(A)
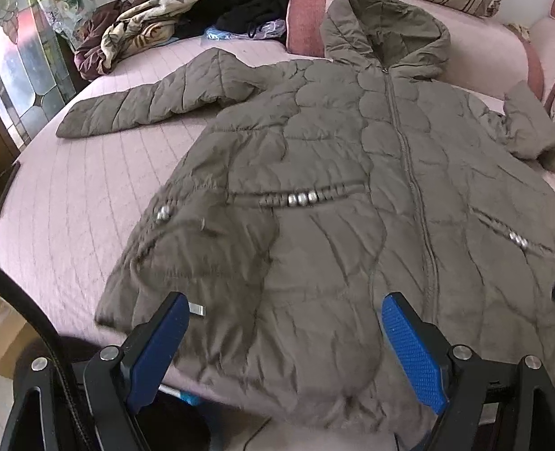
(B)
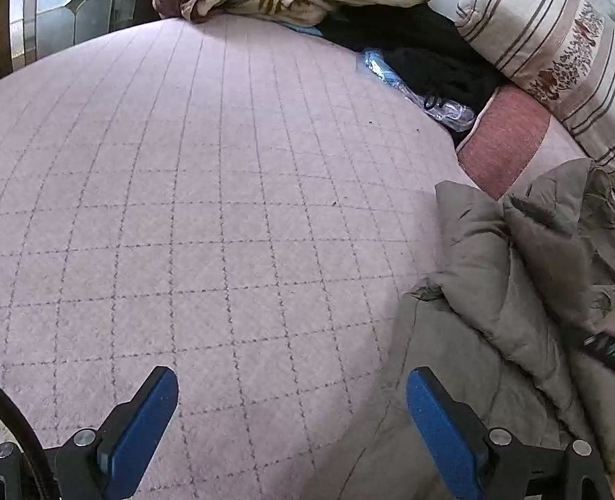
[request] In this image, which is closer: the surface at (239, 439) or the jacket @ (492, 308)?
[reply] The surface at (239, 439)
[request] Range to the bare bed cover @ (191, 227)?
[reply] Approximately 205 mm
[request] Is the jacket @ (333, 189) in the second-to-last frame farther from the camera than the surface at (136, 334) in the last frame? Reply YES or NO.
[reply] YES
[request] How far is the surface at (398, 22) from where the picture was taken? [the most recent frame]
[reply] Approximately 508 mm
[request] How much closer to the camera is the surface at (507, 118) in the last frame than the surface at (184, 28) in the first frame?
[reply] 204 mm
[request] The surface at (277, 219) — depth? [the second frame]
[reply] Approximately 240 mm
